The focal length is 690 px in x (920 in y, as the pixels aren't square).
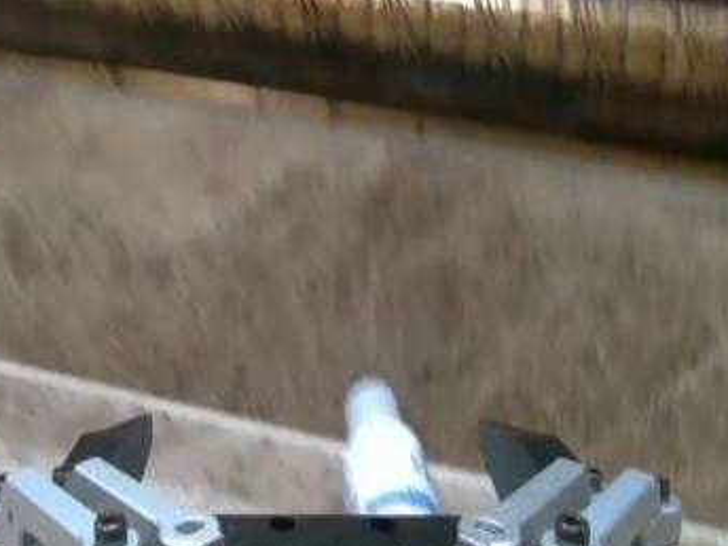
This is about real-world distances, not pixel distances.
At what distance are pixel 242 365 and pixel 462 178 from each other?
131 millimetres

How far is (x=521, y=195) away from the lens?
32.0 centimetres

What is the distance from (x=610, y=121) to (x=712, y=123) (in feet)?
0.127

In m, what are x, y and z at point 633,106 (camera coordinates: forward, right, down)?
(0.301, 0.112, -0.053)

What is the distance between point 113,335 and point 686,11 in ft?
0.952

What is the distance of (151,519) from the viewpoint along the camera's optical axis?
0.412 feet

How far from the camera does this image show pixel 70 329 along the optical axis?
0.358 metres

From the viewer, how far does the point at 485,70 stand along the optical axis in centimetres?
30.0

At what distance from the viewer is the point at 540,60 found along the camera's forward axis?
29.4 cm

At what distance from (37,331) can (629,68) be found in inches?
12.09

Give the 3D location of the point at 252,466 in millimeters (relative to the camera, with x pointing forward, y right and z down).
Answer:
(339, -56, 71)

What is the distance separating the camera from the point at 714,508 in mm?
348

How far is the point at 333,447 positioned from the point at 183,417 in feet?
0.260

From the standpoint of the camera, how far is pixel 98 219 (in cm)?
34.2

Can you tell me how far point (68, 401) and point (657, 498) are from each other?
297 mm

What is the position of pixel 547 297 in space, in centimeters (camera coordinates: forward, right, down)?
(33.1, 8.3, 0.8)

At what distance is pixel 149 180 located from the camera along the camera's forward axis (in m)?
0.334

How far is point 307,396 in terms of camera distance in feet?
1.162
